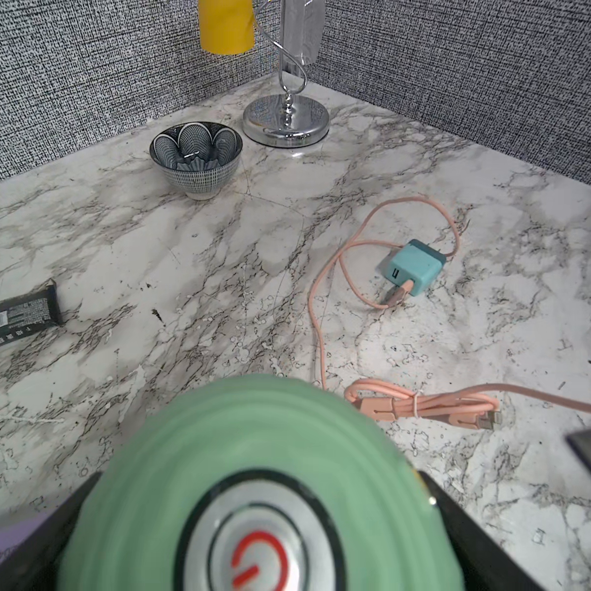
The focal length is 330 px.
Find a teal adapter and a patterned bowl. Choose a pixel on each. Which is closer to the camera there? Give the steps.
Teal adapter: at (418, 263), depth ≈ 32.2 cm
Patterned bowl: at (195, 150), depth ≈ 44.0 cm
Comparison: 32.2 < 44.0
Closer: teal adapter
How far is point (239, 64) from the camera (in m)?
0.663
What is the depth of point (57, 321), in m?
0.301
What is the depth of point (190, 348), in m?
0.294
